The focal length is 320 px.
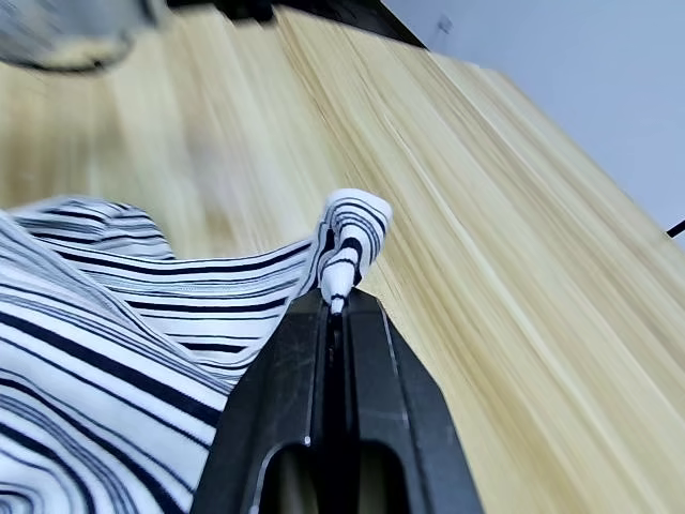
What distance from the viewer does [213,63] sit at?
428 mm

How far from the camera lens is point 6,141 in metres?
0.254

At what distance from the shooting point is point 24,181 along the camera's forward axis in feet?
0.789

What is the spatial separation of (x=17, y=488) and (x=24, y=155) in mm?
242

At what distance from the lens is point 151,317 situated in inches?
8.68

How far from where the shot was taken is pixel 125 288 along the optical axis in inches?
8.87

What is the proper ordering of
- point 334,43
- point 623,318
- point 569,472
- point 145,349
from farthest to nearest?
point 334,43 → point 623,318 → point 569,472 → point 145,349

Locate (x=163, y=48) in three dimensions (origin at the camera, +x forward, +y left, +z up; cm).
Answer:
(40.5, 22.4, 28.4)

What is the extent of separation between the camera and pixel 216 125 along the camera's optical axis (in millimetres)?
359

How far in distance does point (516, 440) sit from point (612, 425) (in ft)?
0.426

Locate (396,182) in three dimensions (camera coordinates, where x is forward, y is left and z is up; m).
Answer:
(0.428, -0.071, 0.123)

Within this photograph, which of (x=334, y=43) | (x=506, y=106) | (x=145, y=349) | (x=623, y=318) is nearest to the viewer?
(x=145, y=349)

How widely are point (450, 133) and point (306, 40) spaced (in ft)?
0.994

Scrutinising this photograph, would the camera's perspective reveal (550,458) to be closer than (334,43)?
Yes

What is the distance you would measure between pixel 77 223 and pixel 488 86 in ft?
3.022

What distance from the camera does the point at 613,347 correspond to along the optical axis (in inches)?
15.38

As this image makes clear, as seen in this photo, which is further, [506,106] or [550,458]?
[506,106]

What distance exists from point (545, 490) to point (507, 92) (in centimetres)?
92.9

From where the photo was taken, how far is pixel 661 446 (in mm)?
321

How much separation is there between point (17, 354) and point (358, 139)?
413 millimetres

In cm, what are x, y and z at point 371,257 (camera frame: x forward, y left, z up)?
(10.8, -1.0, 0.6)

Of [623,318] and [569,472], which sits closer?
[569,472]

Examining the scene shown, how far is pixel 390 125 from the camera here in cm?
50.9
